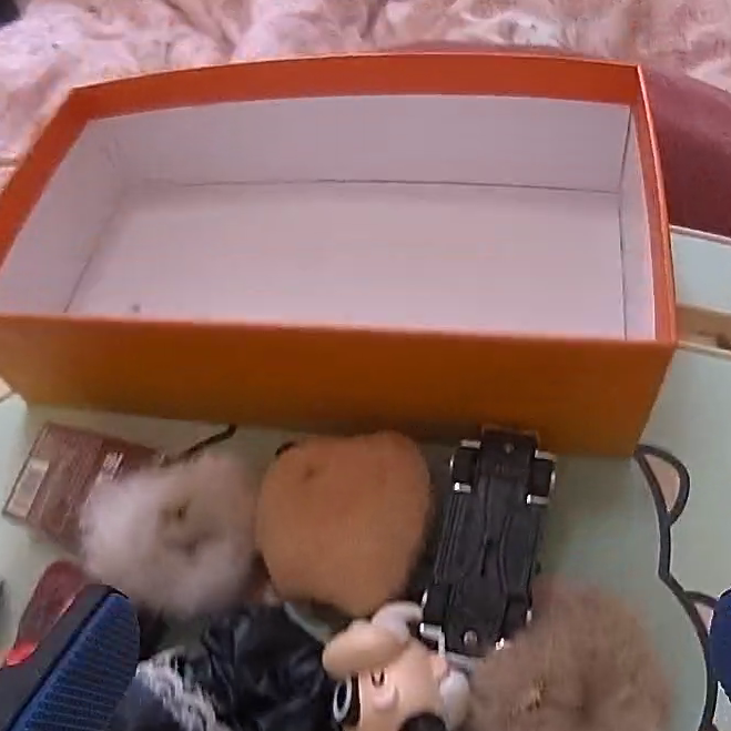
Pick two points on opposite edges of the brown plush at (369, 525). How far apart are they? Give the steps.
Physical size ≈ 5.2 cm
Edges: (254, 525), (432, 525)
Size in the image = 432 - 254 = 178 px
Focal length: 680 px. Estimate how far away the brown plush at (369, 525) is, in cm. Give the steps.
Distance from the camera = focal length * physical size / size in the image = 680 * 5.2 / 178 = 19.9 cm
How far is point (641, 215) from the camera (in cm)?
21.8
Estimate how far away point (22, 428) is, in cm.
24.5
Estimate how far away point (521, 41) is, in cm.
51.6
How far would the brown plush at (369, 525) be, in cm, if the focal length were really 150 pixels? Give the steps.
Distance from the camera = focal length * physical size / size in the image = 150 * 5.2 / 178 = 4.4 cm
